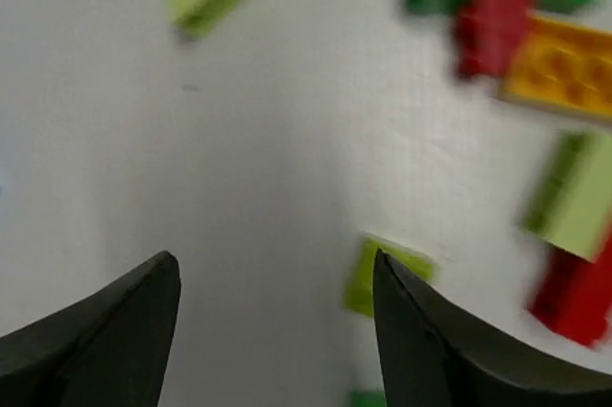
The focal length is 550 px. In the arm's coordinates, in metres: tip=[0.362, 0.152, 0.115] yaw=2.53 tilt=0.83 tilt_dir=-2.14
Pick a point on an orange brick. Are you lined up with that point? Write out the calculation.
Orange brick: pixel (577, 68)
Spot straight below the gripper: (294, 227)
Gap right in the image ≈ 0.115 m
Gap up in the image ≈ 0.069 m
Image right, in the arm's axes = (cos(yaw), sin(yaw)) = (cos(2.53), sin(2.53)) = (-0.819, 0.574)
Image up, in the arm's axes = (-sin(yaw), cos(yaw)) = (-0.574, -0.819)
Move = gap right * image right + gap up * image up = 0.115 * (-0.819, 0.574) + 0.069 * (-0.574, -0.819) = (-0.134, 0.009) m
Goal = tip + move = (0.362, 0.152) + (-0.134, 0.009) = (0.228, 0.161) m
Distance to move = sqrt((-0.134)^2 + 0.009^2) = 0.134 m
Lined up (within 0.02 m)? 0.134 >= 0.02, so no
